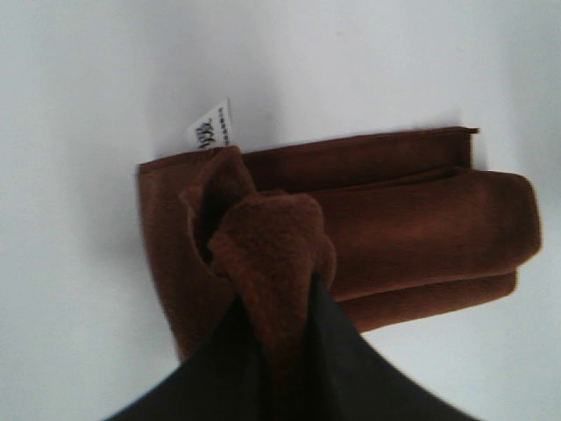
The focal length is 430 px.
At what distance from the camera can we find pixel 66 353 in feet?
0.737

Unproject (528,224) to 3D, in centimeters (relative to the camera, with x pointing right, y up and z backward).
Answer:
(14.1, -1.9, -24.7)

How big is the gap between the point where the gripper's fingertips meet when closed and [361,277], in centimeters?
11.2

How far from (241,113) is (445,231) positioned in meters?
0.130

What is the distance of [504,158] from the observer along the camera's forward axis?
0.284 meters

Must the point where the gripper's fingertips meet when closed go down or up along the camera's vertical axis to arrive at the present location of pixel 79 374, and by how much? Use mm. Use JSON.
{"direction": "down", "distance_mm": 63}

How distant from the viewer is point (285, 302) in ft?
0.304

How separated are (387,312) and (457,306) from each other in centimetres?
5.0

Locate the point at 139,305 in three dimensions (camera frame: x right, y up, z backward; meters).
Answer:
(-0.074, -0.061, -0.233)

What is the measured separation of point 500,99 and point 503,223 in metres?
0.089

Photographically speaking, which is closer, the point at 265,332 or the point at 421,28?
the point at 265,332

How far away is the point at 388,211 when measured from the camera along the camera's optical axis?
0.772ft

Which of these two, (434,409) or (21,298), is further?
(21,298)

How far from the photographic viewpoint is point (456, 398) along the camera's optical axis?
278 mm

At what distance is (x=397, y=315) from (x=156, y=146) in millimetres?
167

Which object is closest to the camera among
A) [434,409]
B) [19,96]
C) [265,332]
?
[434,409]

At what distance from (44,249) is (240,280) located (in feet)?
0.552

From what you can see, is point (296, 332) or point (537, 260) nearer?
point (296, 332)

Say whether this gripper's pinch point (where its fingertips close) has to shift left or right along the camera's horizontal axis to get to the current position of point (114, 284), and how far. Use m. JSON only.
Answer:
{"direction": "left", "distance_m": 0.087}

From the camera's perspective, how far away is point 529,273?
289mm

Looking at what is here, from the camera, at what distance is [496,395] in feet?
0.932

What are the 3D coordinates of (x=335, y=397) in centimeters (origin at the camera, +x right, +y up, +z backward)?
(0.8, -3.0, -6.4)

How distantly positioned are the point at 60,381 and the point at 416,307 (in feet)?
0.648

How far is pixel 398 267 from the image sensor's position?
0.229 metres

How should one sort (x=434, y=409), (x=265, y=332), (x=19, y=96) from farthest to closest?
(x=19, y=96) > (x=265, y=332) > (x=434, y=409)

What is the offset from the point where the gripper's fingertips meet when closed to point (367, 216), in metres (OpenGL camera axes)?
(0.048, 0.018, -0.112)

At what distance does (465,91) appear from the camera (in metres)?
0.277
